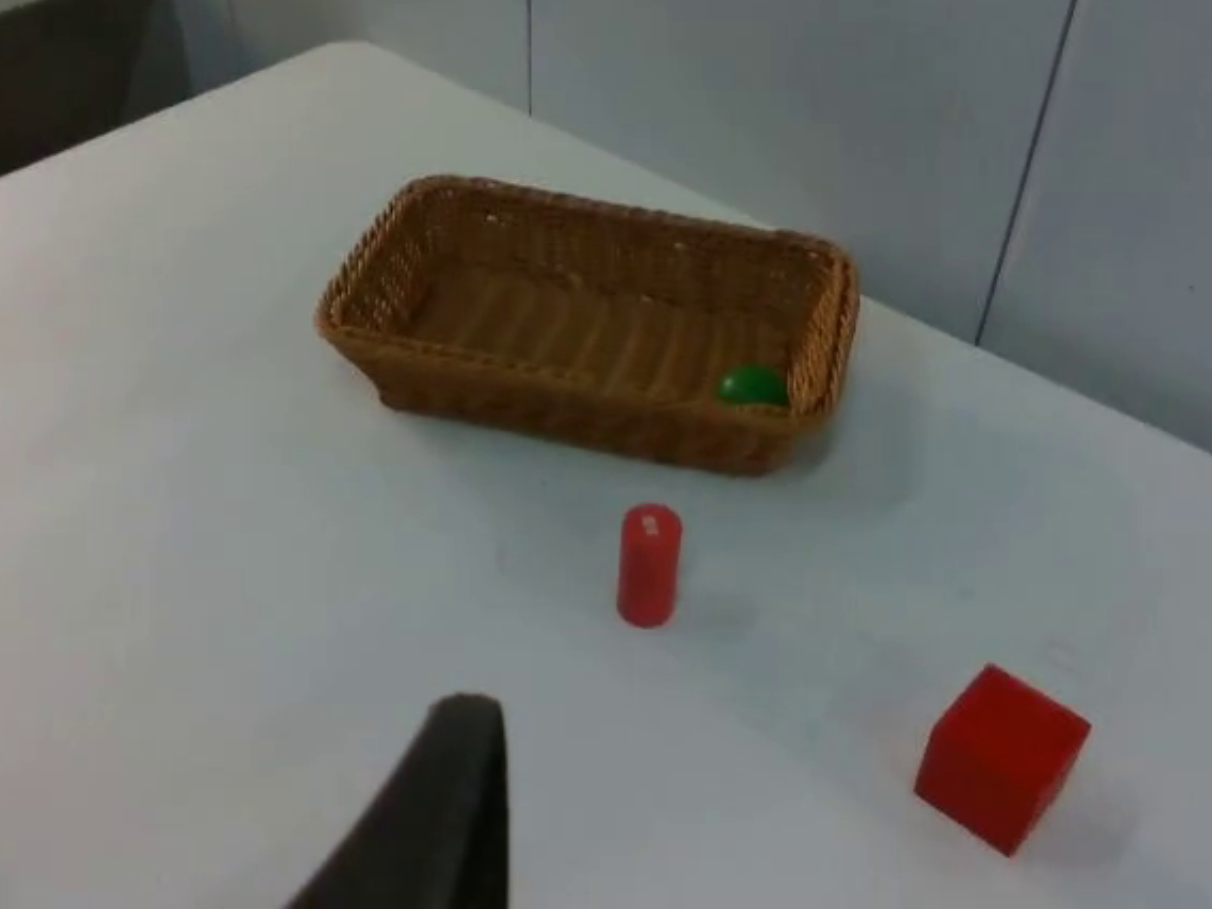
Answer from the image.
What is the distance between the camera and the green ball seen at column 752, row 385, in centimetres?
The depth is 72 centimetres.

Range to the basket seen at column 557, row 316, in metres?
Roughly 0.83 metres.

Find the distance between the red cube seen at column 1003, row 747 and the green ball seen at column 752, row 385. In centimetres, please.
About 25 centimetres, straight-line.

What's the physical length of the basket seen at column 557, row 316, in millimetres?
Around 301 millimetres, longest side.

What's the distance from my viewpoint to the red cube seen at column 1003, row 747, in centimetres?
Close to 54 centimetres.

